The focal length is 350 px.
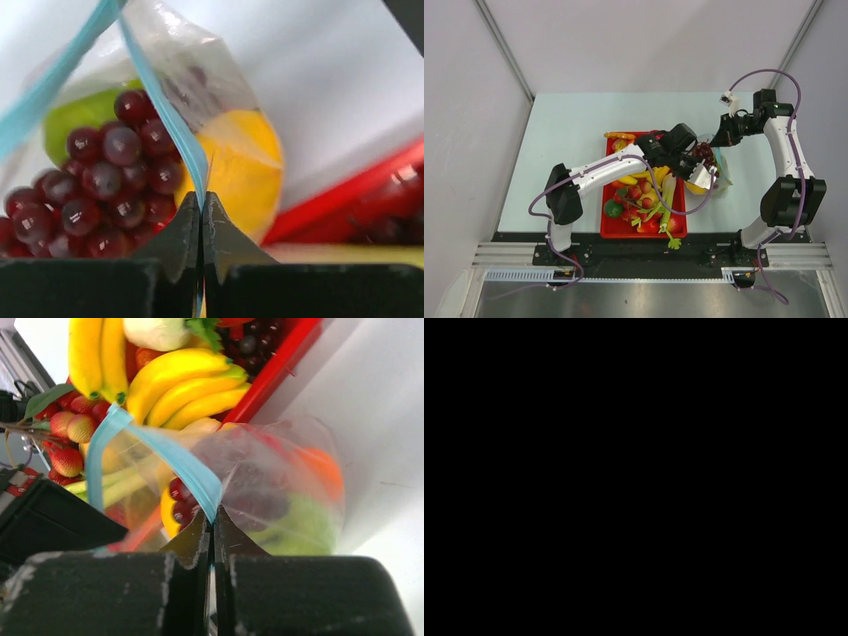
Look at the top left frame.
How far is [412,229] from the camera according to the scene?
0.772 ft

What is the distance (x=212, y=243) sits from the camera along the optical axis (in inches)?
3.57

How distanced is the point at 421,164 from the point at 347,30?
0.432 ft

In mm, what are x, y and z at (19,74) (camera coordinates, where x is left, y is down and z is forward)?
(248, -109, 444)

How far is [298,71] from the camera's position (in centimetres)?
30.7

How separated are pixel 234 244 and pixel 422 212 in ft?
0.67

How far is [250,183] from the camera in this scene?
211 mm

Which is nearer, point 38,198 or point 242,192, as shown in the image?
point 38,198

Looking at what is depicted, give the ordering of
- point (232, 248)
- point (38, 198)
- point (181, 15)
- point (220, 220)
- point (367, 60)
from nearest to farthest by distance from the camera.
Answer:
1. point (232, 248)
2. point (220, 220)
3. point (38, 198)
4. point (367, 60)
5. point (181, 15)

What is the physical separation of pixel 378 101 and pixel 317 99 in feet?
0.16

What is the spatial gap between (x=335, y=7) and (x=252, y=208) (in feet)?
0.62

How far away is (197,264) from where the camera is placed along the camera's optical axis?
0.264 feet

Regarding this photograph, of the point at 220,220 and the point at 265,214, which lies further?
the point at 265,214

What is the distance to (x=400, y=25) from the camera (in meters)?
0.27

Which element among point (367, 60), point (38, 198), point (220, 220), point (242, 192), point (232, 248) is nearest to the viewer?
point (232, 248)

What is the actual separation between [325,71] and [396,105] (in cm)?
6.3

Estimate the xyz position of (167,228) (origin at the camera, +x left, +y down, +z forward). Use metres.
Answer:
(0.013, 0.021, 0.103)

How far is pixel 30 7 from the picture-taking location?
0.42 m

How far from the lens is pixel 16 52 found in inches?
17.42

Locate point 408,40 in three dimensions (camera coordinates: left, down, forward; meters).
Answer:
(-0.153, -0.092, 0.272)

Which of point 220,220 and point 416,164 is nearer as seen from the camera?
point 220,220

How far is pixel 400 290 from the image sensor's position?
0.03m

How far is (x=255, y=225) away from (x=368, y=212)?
0.12 metres
